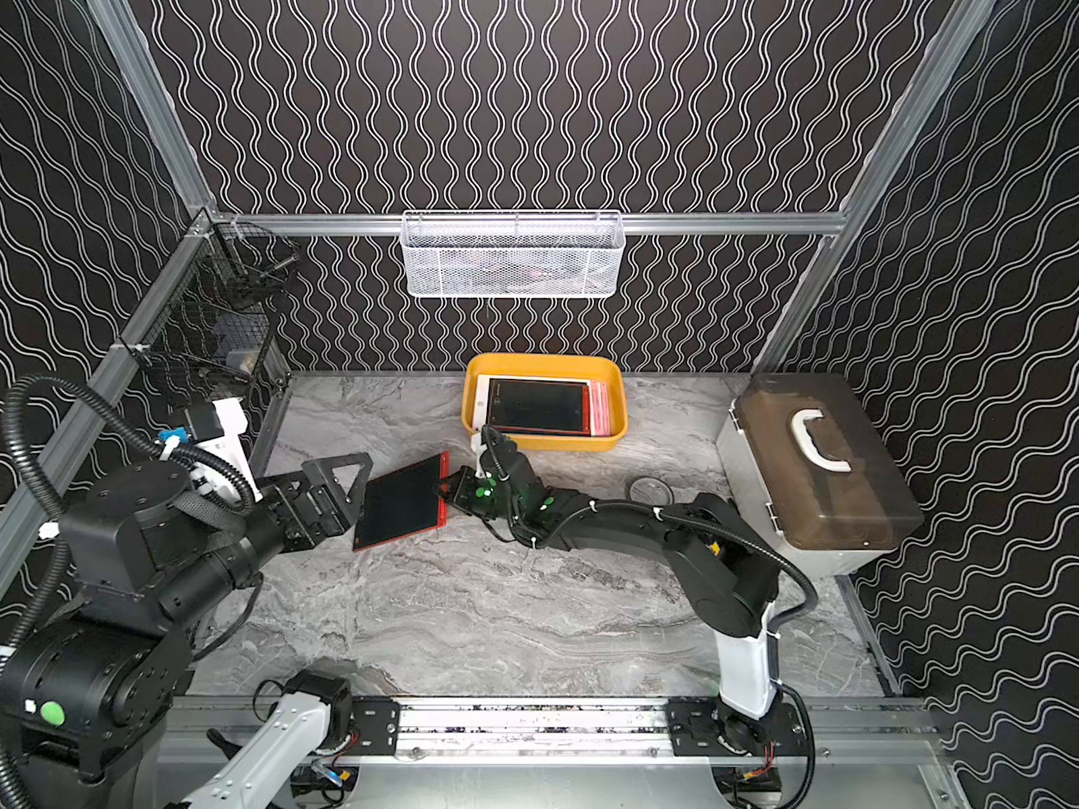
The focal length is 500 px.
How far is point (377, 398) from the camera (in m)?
1.178
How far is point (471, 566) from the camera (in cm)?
92.7
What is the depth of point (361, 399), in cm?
117.7
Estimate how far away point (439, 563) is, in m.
0.927
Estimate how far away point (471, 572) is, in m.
0.918
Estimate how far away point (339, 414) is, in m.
1.159
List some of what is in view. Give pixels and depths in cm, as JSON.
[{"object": "pink writing tablet", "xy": [601, 414], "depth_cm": 112.5}]
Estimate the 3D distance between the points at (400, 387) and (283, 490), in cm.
80.5
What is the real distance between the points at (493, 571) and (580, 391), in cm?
46.3
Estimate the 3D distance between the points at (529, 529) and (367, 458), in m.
0.295
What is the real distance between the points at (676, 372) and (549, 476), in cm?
47.0
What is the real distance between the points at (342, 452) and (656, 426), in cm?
69.6
